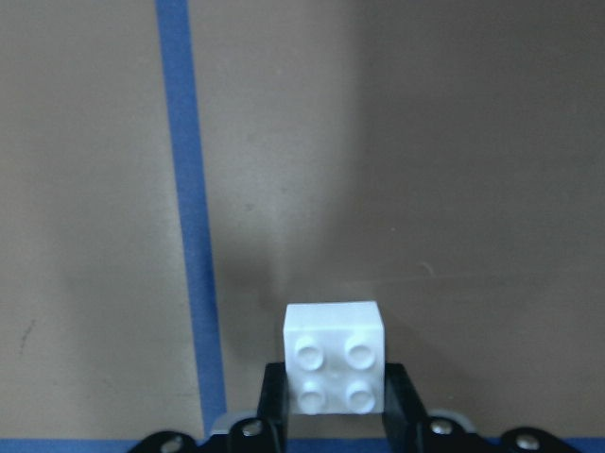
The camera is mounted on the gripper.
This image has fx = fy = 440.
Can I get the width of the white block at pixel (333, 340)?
3.2 centimetres
